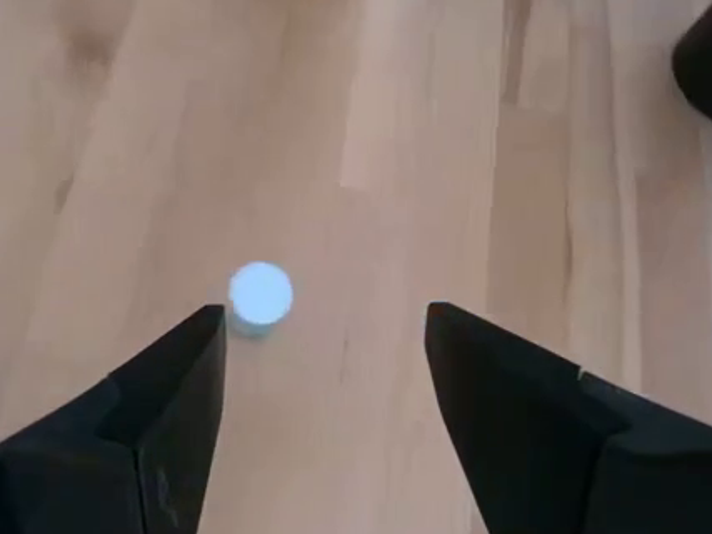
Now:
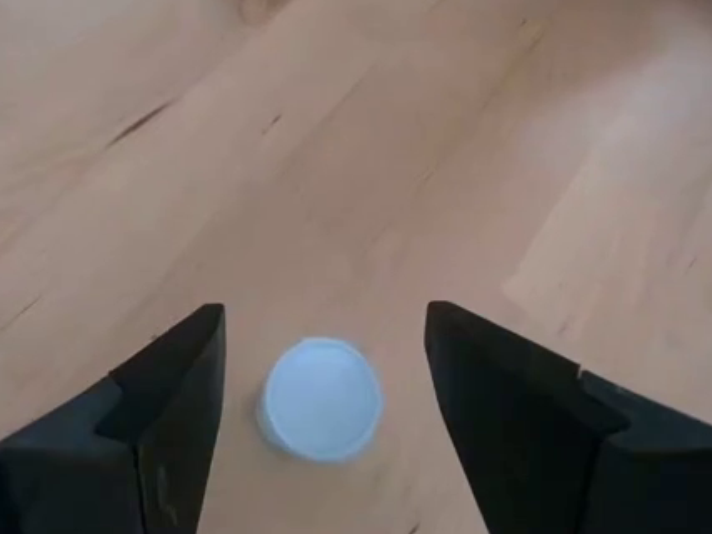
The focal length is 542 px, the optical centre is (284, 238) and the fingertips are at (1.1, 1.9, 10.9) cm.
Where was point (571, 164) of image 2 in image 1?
[349, 76]
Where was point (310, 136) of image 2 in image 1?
[181, 143]
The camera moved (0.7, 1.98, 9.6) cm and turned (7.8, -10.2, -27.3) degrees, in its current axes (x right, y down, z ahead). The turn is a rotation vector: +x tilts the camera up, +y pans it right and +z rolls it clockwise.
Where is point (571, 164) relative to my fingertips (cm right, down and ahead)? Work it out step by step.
In image 1: (349, 76)
Lens distortion: small
Corrected for the turn = (349, 76) rotated by (-7.8, 10.2, 27.3) degrees = (496, 217)
Parallax in x = 496 - 571 = -75 px
Pixels from centre = 496 - 284 = 212 px
Depth = (focal length * move right - pixels from centre * move ahead) / parallax = (542 * 0.7 - 212 * 9.6) / (-75) = (379.4 - 2035.2) / (-75) = -1655.8 / (-75) = 22.1 cm
Right of the camera = (x - centre x) * depth / focal length = (571 - 284) * 22.1 / 542 = 11.7 cm
Down from the camera = (y - centre y) * depth / focal length = (164 - 238) * 22.1 / 542 = -3.0 cm
Offset = (right, down, depth) - fingertips = (11.7, -3.0, 22.1) - (1.1, 1.9, 10.9) = (10.6, -4.9, 11.2) cm
Between the fingers? no
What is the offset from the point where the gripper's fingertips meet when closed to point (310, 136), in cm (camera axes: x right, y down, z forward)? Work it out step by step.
In image 1: (181, 143)
Lens distortion: small
Corrected for the turn = (181, 143) rotated by (-7.8, 10.2, 27.3) degrees = (312, 203)
Parallax in y = 203 - 136 = 67 px
Pixels from centre = 203 - 238 = -35 px
Depth = (focal length * move down - pixels from centre * move ahead) / parallax = (542 * 1.98 - (-35) * 9.6) / 67 = (1073.16 - (-336)) / 67 = 1409.16 / 67 = 21.0 cm
Right of the camera = (x - centre x) * depth / focal length = (310 - 284) * 21.0 / 542 = 1.0 cm
Down from the camera = (y - centre y) * depth / focal length = (136 - 238) * 21.0 / 542 = -4.0 cm
Offset = (right, down, depth) - fingertips = (1.0, -4.0, 21.0) - (1.1, 1.9, 10.9) = (-0.1, -5.9, 10.1) cm
Between the fingers? no
